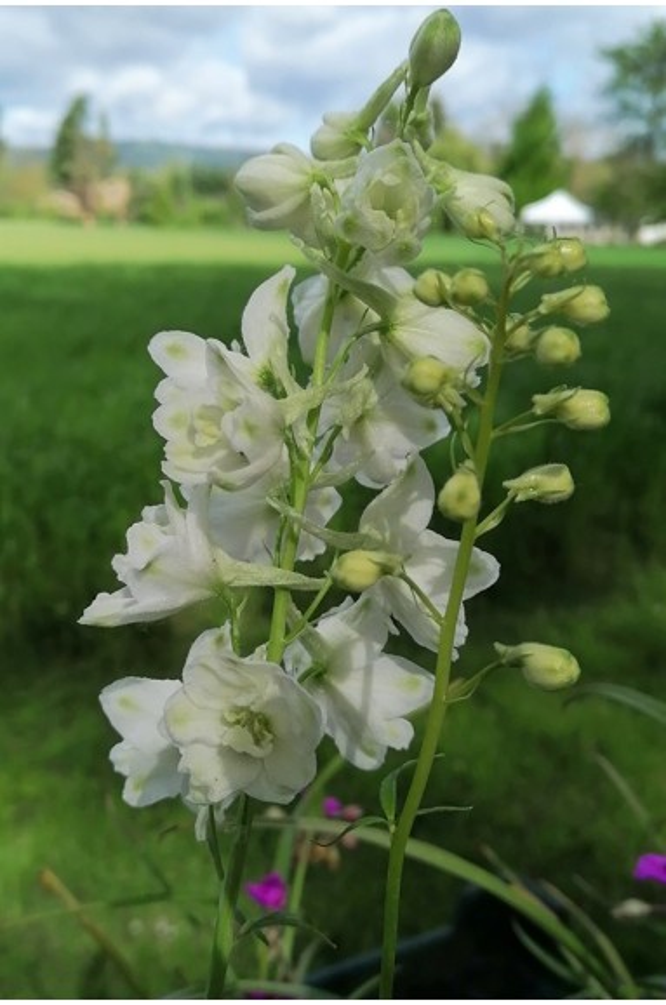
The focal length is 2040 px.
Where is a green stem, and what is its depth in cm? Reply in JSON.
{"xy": [442, 668], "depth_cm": 57.9}
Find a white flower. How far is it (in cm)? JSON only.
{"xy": [176, 565], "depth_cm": 59.2}
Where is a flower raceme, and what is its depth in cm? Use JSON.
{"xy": [303, 466], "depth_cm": 59.3}
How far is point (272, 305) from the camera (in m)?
0.621
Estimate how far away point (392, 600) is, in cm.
61.5
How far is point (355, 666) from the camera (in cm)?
61.4
